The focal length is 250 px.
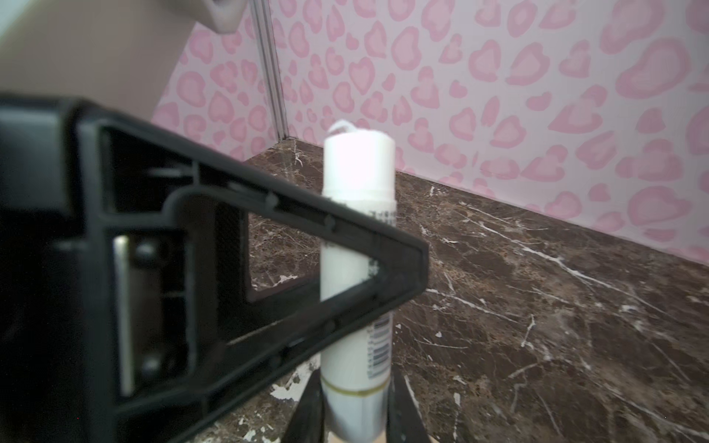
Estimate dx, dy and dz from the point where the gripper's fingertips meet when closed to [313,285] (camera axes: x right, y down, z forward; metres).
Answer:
(-0.015, -0.027, 0.006)

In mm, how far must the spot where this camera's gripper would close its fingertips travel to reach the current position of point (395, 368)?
237

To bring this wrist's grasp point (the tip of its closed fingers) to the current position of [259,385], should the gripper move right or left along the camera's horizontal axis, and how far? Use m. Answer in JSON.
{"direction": "left", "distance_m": 0.020}

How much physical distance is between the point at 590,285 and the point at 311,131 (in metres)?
0.731

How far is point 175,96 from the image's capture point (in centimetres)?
56.7

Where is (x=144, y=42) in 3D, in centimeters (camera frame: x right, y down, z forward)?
(-6.1, -4.9, 7.3)

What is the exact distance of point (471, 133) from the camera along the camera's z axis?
1.767 feet

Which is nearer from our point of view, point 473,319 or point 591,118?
point 473,319

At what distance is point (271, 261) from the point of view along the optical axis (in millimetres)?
417

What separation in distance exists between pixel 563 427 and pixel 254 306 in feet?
1.129

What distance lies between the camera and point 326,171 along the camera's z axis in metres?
0.081

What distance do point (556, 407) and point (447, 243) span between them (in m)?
0.239

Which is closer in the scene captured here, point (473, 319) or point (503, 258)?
point (473, 319)

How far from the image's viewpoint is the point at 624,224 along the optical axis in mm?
471

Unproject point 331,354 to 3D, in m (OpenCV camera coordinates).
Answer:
(-0.006, 0.039, 0.077)

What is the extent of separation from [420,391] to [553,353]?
0.584 ft

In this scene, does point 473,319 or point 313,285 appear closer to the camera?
point 313,285

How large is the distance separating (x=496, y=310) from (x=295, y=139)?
0.686 meters

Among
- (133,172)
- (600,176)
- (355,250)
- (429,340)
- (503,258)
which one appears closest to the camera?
(133,172)

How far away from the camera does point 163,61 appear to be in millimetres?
82

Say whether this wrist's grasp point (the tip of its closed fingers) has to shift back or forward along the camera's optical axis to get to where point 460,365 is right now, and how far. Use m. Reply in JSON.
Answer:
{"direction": "forward", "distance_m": 0.204}

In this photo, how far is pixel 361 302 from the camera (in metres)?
0.069

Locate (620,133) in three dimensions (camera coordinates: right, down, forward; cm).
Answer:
(45.0, -13.9, 41.6)

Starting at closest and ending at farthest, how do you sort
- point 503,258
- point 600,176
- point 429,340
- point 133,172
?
point 133,172 → point 429,340 → point 503,258 → point 600,176

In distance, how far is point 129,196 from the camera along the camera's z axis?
0.146 feet

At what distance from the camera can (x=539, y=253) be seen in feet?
1.409

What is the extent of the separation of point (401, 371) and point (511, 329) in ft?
0.532
